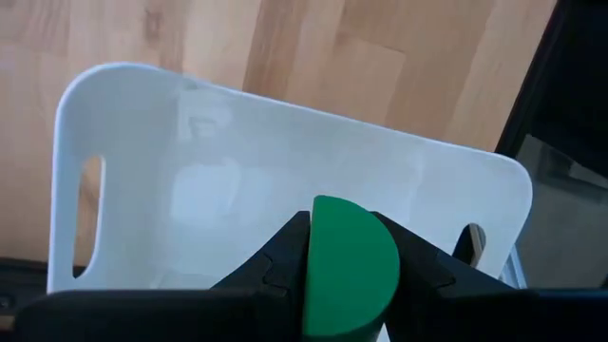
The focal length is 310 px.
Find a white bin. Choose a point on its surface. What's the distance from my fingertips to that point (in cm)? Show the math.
Where the fingertips would meet: pixel (334, 228), depth ~ 11.0 cm
White bin: pixel (222, 156), depth ~ 19.4 cm
Forward = object depth - fingertip depth = 19.4 - 11.0 = 8.4 cm
Right of the fingertips ~ -6.3 cm
Down from the fingertips ~ -3.0 cm
Distance = sqrt(forward**2 + right**2 + down**2) = sqrt(8.4**2 + (-6.3)**2 + (-3.0)**2) = 10.9 cm
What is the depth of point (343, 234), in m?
0.081
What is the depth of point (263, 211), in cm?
21.0
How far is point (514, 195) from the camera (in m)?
0.142
